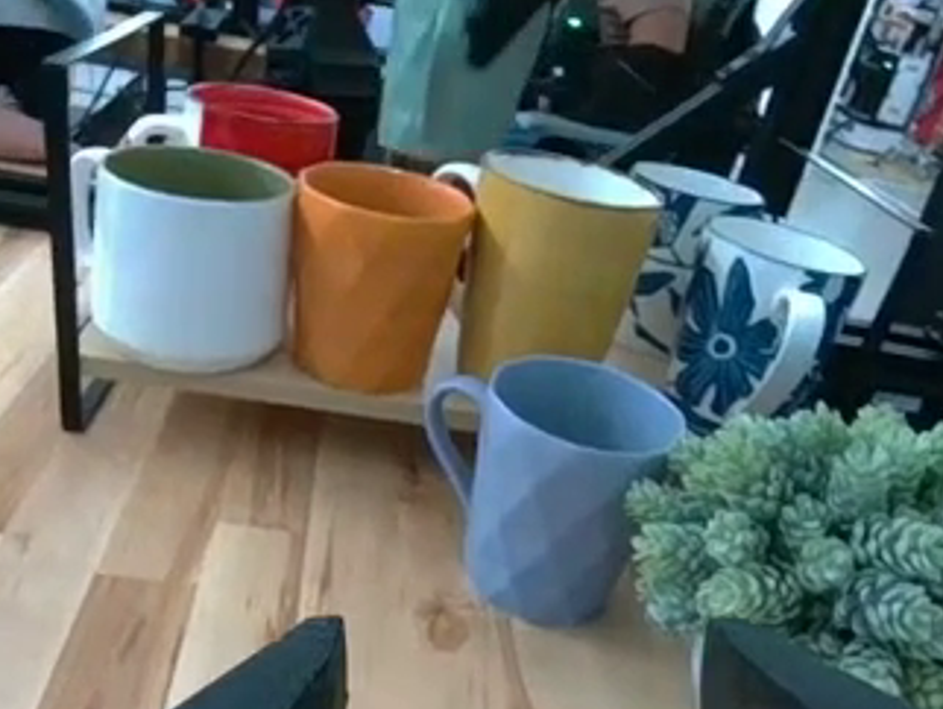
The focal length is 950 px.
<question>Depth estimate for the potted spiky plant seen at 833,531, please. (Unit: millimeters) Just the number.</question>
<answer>333</answer>
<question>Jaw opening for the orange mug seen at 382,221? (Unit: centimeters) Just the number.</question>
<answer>7.8</answer>
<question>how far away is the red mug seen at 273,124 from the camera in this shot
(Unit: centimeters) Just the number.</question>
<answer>56.0</answer>
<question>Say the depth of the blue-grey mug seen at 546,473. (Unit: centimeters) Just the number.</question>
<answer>39.3</answer>
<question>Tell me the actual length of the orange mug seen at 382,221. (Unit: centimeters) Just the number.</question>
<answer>12.1</answer>
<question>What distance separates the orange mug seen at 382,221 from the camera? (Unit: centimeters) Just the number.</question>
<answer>44.1</answer>
